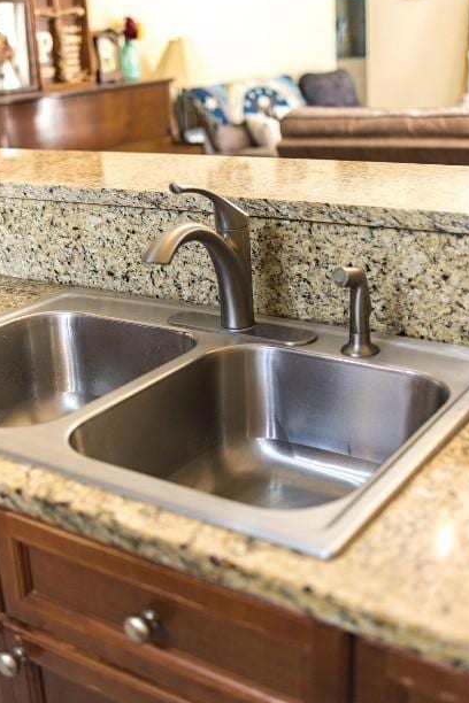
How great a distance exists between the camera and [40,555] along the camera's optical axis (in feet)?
3.28

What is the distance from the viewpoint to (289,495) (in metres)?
1.25

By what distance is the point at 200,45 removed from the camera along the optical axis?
20.2 feet

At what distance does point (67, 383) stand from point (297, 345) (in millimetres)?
494

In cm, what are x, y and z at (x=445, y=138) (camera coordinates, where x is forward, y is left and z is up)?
(329, -79, 80)

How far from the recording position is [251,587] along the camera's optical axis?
802mm

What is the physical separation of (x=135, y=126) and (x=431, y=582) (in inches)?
193

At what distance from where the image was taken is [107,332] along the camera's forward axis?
1.51 m

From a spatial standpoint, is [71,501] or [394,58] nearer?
[71,501]

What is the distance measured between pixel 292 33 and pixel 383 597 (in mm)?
7113

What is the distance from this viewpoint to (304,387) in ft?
4.31

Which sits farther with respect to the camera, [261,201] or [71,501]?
[261,201]

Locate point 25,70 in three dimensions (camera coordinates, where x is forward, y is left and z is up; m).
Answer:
(4.62, 1.11, 1.50)

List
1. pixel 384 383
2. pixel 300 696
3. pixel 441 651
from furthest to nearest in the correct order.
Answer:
pixel 384 383 → pixel 300 696 → pixel 441 651

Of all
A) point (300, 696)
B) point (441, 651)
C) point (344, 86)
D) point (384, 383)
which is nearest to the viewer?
point (441, 651)

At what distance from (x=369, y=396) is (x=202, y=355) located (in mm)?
253

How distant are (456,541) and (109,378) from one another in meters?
0.86

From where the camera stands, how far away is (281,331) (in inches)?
54.1

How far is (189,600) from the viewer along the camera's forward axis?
0.88 metres

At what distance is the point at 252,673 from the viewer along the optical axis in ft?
2.86

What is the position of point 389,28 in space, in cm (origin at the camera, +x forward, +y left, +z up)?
(872, -155, 323)

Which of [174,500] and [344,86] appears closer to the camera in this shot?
[174,500]

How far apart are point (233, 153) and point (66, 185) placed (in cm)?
445
